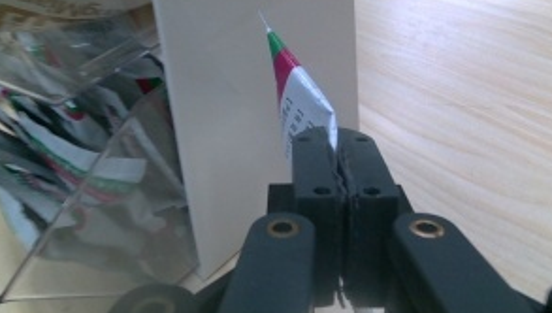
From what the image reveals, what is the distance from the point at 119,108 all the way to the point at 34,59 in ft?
0.119

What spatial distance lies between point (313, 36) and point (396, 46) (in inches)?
6.43

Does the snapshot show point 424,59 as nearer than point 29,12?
No

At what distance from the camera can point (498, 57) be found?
29.1cm

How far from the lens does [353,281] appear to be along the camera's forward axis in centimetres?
8.2

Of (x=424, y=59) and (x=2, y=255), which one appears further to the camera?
(x=424, y=59)

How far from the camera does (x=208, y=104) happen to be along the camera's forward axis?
16.2cm

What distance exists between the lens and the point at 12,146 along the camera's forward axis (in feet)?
0.628

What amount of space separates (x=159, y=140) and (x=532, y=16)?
0.312 m

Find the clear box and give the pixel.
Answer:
(36, 100)

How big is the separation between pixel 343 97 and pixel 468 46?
0.483 feet

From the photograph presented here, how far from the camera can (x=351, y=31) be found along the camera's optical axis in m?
0.199

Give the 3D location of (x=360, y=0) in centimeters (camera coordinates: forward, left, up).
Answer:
(37.2, -7.9, 14.5)

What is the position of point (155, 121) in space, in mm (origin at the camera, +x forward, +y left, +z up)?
(155, 45, 13)

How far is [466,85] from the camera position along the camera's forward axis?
280 mm

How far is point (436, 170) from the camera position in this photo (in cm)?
24.2

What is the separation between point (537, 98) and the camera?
0.854ft

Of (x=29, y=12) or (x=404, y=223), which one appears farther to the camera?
(x=29, y=12)
